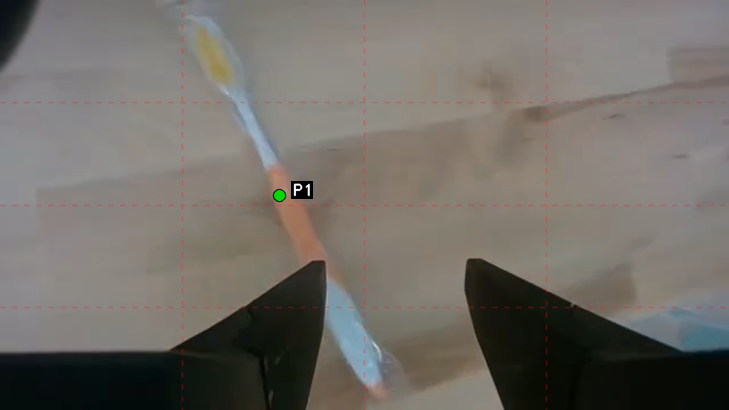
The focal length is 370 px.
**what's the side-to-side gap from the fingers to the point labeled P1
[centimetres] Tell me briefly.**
5.0 cm left or so.

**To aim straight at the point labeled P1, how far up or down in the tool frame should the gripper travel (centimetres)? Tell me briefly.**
Offset is 0.4 cm up.

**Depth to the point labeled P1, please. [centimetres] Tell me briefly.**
It's roughly 16.7 cm from the lens.

